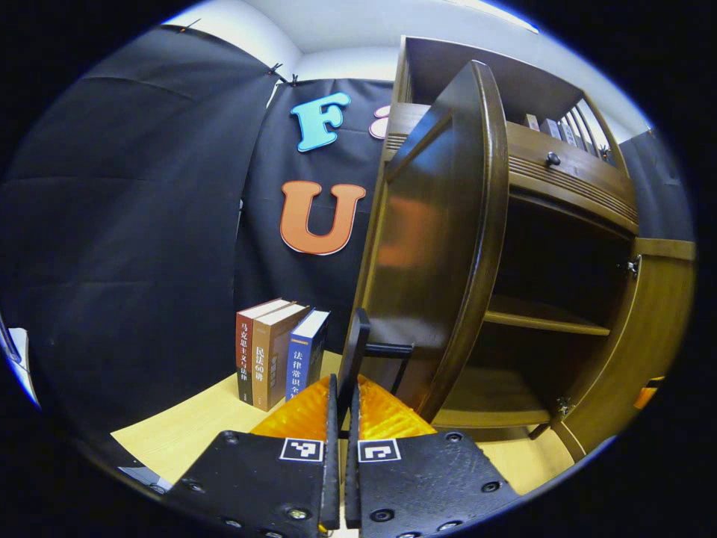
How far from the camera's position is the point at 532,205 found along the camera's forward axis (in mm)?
289

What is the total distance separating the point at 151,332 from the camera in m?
0.510

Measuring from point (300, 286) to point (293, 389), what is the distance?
476mm

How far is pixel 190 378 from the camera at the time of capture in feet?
2.066

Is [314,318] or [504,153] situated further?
[314,318]

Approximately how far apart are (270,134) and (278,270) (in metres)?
0.606

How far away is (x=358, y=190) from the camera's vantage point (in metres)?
0.749

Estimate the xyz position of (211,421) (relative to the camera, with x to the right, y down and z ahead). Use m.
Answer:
(-0.292, 0.348, 0.318)

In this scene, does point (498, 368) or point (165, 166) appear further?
point (498, 368)

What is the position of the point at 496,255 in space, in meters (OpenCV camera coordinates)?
(0.066, -0.008, 0.101)

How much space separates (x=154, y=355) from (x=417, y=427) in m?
0.847

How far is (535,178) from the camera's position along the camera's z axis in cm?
26.3

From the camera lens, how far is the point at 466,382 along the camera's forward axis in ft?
1.716

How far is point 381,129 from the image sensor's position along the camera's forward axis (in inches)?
28.95

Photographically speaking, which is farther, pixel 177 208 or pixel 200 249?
pixel 200 249

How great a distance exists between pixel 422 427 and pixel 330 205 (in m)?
0.778

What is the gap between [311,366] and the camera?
40.5 cm

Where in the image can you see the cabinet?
(569, 187)
